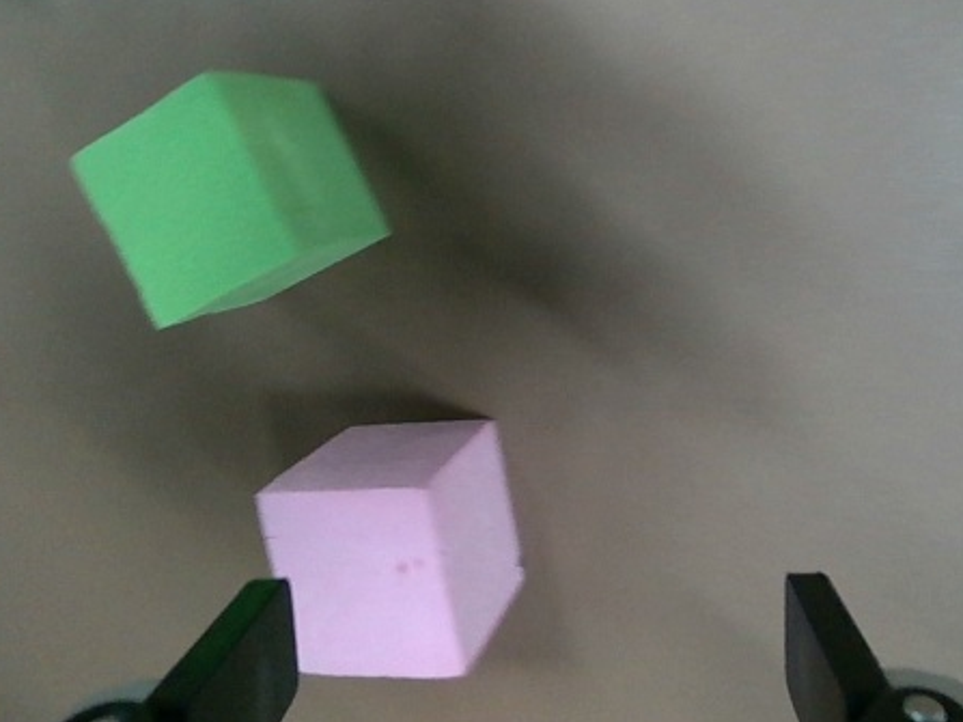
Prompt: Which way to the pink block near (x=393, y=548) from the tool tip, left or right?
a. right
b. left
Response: b. left

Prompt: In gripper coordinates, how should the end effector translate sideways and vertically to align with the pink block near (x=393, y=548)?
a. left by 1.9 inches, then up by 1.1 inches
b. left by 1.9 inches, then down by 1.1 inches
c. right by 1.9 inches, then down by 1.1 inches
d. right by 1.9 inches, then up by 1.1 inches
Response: b. left by 1.9 inches, then down by 1.1 inches

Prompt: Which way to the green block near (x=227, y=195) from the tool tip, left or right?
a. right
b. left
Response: b. left

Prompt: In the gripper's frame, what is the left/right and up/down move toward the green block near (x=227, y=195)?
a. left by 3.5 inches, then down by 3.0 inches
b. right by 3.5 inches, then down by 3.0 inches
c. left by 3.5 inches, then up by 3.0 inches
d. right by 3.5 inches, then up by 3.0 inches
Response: c. left by 3.5 inches, then up by 3.0 inches

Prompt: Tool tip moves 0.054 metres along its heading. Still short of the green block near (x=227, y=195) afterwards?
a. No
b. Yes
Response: b. Yes

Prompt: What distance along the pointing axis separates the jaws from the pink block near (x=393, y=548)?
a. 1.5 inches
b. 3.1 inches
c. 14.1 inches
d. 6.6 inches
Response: b. 3.1 inches

